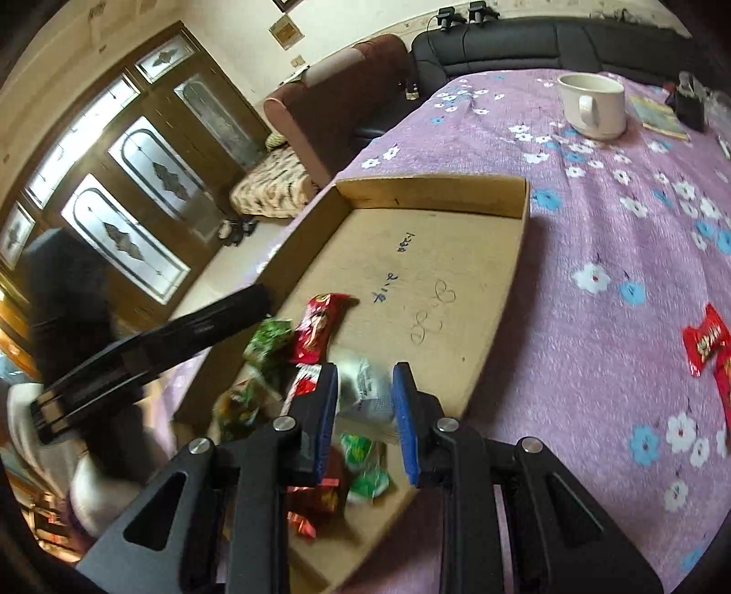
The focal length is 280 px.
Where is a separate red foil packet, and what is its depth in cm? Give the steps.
Location: (313, 332)
Edges: (297, 363), (337, 293)
Size in the image = √((337 - 297)² + (363 - 293)²) = 81 px
Real size ≈ 6.0 cm
Depth = focal length · real size / size in the image = 280 · 6.0 / 81 = 20.7 cm
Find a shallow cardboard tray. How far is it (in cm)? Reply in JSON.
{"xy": [442, 240], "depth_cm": 21.1}
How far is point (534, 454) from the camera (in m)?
0.060
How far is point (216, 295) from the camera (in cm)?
217.5
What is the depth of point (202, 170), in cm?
232.3
